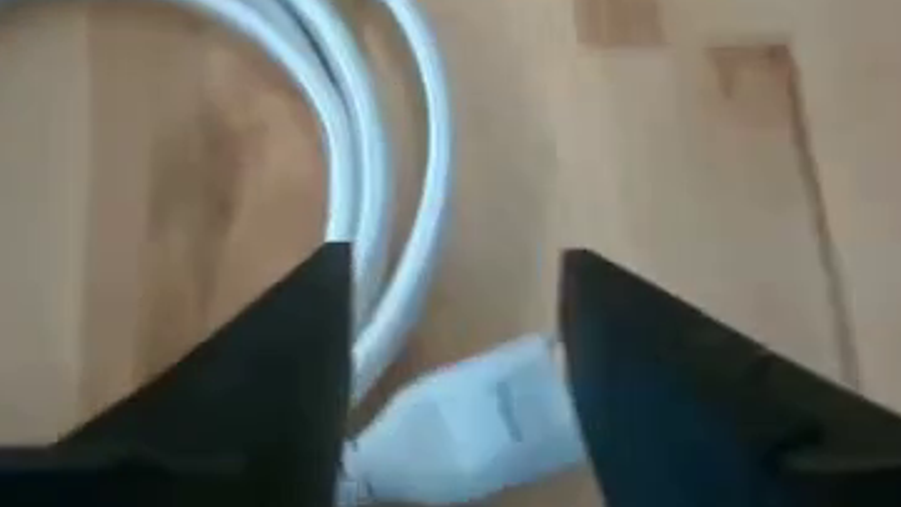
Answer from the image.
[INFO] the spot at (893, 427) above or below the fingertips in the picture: below
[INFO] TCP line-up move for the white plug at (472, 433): 4 mm right / 34 mm down
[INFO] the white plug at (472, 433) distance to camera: 132 mm
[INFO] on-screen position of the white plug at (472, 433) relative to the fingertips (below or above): below
